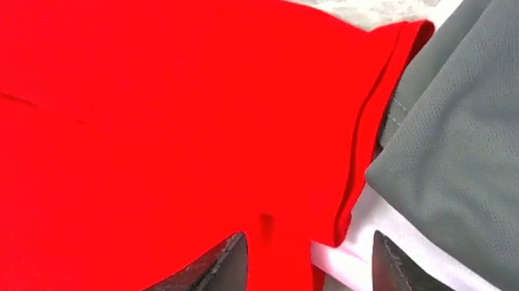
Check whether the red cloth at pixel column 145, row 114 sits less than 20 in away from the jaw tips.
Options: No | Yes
Yes

